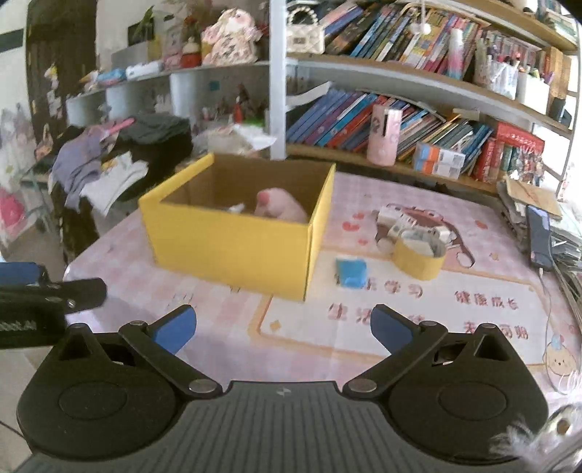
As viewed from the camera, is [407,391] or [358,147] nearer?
[407,391]

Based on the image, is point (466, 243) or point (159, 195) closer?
point (159, 195)

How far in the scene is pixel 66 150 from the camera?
0.665m

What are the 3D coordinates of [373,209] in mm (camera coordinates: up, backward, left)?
(74, -572, -199)

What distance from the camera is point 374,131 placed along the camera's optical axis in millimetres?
666

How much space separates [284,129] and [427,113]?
0.432m

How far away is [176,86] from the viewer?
0.814 meters

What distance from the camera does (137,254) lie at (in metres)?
0.424

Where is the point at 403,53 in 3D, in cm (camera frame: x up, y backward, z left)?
(53.3, -57.2, -34.1)

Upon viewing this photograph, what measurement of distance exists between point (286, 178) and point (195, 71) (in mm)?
778

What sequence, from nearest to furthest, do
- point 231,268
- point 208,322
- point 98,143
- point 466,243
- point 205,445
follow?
point 205,445
point 208,322
point 231,268
point 466,243
point 98,143

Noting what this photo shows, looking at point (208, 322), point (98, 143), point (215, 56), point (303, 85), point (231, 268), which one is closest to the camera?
point (208, 322)

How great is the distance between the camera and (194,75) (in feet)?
2.902

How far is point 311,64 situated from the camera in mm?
687

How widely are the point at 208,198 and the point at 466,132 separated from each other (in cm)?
74.8

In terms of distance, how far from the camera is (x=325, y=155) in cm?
76.3

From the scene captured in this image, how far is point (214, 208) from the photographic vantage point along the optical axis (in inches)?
21.84

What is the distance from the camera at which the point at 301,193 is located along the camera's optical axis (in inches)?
19.14

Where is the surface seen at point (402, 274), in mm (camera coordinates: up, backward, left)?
(-50, -399, -191)

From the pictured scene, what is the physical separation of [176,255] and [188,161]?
15.37 inches

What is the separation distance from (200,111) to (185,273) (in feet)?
2.805

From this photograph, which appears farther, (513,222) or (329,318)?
(513,222)

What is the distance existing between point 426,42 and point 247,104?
651 millimetres
